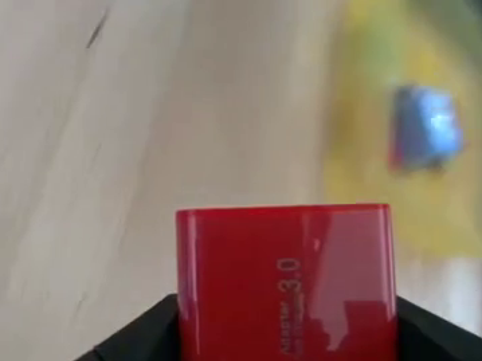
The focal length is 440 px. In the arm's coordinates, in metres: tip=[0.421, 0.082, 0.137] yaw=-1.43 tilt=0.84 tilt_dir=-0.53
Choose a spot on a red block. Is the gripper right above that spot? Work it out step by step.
Red block: at (287, 334)
Spot straight below the gripper: (288, 313)
Error right in the image ~ -0.014 m
Error up in the image ~ -0.006 m
Image right, in the arm's axes = (cos(yaw), sin(yaw)) = (cos(-1.43), sin(-1.43)) = (0.140, -0.990)
Image up, in the arm's axes = (-sin(yaw), cos(yaw)) = (0.990, 0.140)
Move = error right * image right + error up * image up = -0.014 * (0.140, -0.990) + (-0.006) * (0.990, 0.140) = (-0.008, 0.013) m
Goal = tip + move = (0.421, 0.082) + (-0.008, 0.013) = (0.413, 0.095) m
Distance to move = sqrt((-0.008)**2 + 0.013**2) = 0.015 m
Lined up (within 0.02 m)? 0.015 < 0.02, so yes
